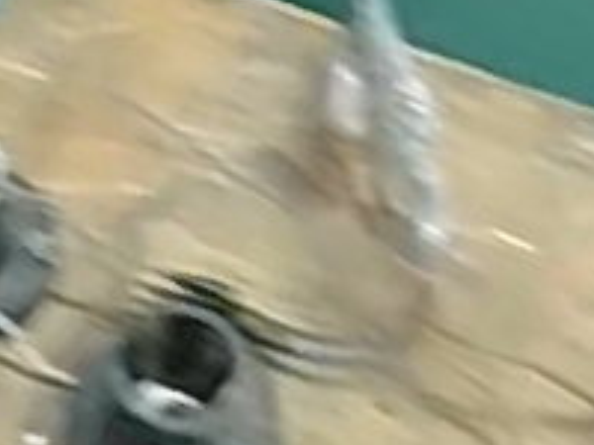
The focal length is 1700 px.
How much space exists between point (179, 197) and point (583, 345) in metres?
0.131

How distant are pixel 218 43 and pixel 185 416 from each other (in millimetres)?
146

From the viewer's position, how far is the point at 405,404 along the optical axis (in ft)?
1.609

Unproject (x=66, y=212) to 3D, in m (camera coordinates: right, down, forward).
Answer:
(-0.070, -0.003, 0.512)

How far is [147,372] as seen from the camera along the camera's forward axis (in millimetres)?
476

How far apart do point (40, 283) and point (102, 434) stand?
0.194ft

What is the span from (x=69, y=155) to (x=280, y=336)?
0.088 meters

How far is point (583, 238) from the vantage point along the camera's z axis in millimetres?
525

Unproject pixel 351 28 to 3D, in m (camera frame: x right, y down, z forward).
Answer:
(0.017, -0.062, 0.547)

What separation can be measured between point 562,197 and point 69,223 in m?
0.152

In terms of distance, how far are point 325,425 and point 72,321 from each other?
0.267ft

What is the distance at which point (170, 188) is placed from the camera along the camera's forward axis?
20.79 inches

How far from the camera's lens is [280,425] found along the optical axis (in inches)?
19.03

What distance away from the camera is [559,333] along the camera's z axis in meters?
0.500

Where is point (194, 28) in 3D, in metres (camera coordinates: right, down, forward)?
(-0.033, -0.063, 0.555)

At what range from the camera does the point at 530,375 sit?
49.4cm

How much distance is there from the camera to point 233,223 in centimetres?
52.9

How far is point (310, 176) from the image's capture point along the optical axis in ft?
1.759
